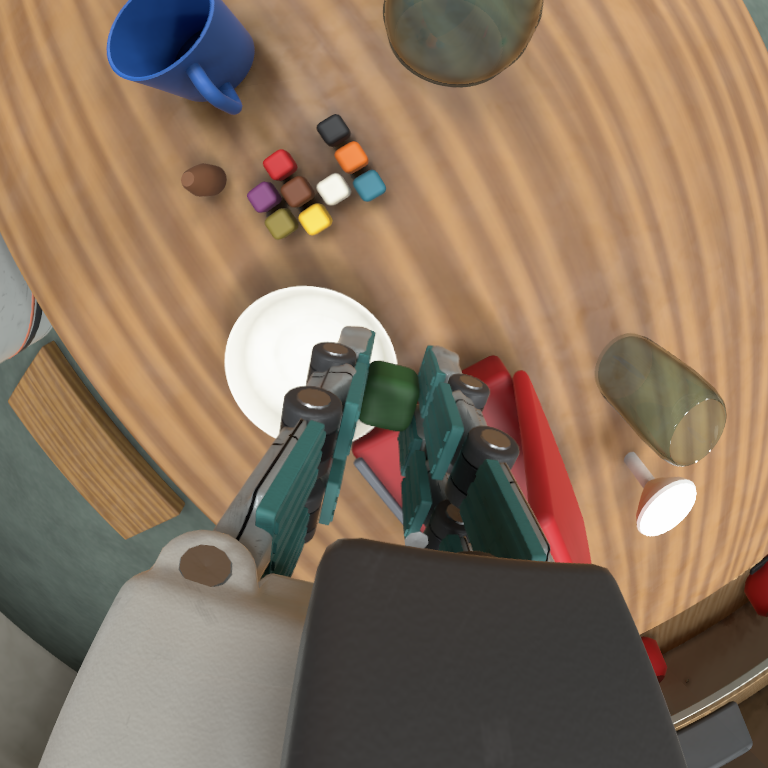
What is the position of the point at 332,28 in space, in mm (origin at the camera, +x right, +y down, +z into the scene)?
(-43, -299, 233)

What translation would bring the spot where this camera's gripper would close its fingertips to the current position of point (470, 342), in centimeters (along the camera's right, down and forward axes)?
(7.9, -4.9, 20.8)

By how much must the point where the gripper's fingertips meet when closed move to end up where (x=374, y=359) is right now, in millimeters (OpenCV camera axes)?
(-9, -32, 203)

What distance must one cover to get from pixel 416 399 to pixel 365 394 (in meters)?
0.02

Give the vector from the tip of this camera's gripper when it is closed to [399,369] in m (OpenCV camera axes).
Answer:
(0.005, -0.016, 0.005)

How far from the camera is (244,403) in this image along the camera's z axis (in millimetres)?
343

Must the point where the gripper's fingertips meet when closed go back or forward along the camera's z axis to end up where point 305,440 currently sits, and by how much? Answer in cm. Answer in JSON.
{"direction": "back", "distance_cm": 6.8}

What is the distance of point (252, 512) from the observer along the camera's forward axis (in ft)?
0.21

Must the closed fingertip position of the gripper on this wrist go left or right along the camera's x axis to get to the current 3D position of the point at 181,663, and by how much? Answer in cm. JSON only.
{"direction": "left", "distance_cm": 2.4}

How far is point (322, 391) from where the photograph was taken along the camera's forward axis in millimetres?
100

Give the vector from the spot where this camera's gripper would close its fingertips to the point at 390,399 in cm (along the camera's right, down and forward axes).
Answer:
(0.1, -0.5, -0.5)

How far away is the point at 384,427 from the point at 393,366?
0.080 feet

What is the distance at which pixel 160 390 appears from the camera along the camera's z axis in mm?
385

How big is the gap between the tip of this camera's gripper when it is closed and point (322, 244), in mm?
221

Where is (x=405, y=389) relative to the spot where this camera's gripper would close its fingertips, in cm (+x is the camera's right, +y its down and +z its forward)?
(0.7, -0.8, -0.5)

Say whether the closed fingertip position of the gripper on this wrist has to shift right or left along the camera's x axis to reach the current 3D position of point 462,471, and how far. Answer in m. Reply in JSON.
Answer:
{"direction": "right", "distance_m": 0.020}

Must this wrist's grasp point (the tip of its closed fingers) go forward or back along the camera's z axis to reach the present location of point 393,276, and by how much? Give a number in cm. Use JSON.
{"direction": "forward", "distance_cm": 18.3}

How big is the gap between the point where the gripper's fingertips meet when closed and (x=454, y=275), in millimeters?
218

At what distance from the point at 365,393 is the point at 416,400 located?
19 millimetres

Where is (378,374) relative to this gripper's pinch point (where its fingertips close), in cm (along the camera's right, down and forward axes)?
(-0.3, -1.4, -0.4)
